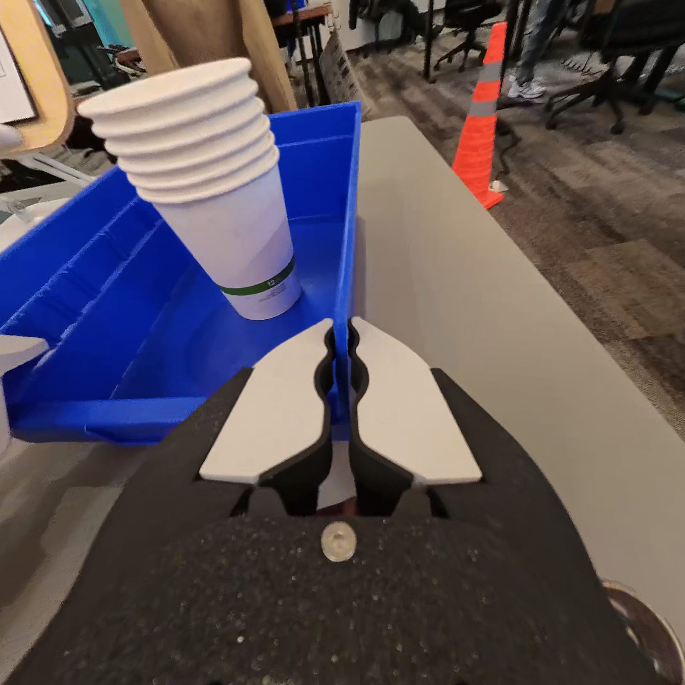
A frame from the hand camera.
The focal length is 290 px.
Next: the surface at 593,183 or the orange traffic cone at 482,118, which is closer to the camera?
I'd say the orange traffic cone at 482,118.
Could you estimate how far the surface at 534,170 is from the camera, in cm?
Somewhere near 176.2 centimeters.
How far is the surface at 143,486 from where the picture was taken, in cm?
6.1 centimeters or so.
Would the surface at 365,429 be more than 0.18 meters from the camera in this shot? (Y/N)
N.
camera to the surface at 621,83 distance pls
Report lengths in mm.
It's roughly 2022 millimeters from the lens.
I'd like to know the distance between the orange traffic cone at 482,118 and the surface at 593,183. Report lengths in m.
I get 0.820 meters.
